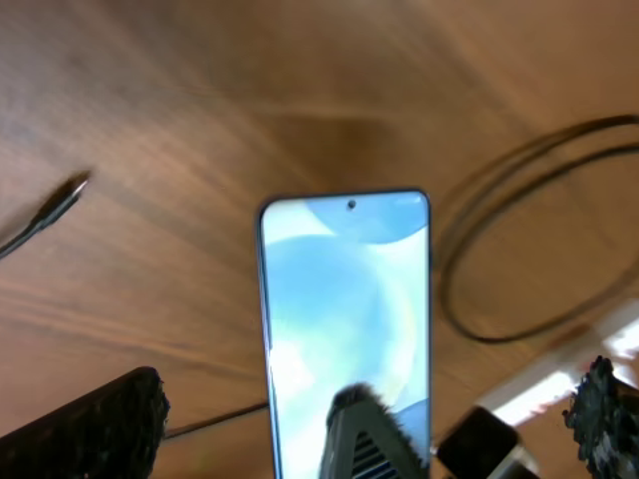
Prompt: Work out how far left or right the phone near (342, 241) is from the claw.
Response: left by 12 mm

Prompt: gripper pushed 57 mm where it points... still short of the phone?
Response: yes

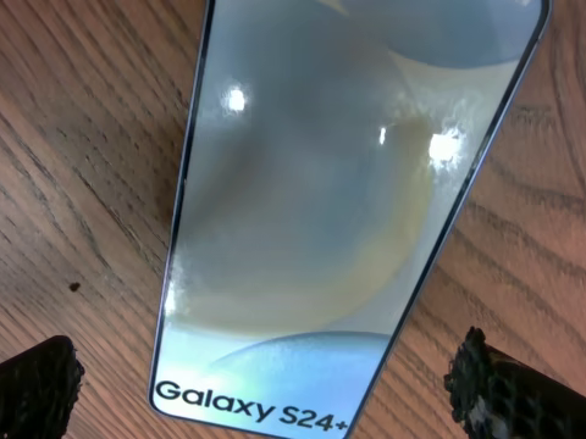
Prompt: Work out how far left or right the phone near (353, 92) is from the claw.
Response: right by 21 mm

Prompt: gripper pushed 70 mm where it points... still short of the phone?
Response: no

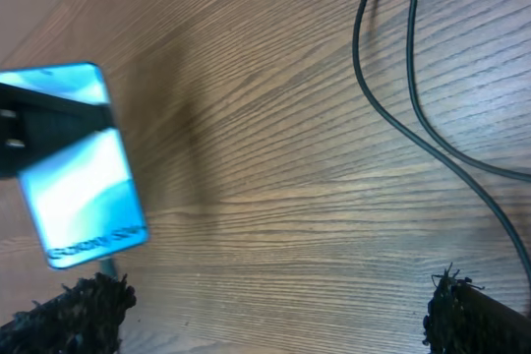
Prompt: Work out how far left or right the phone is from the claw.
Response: left by 160 mm

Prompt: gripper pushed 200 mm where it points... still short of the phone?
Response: no

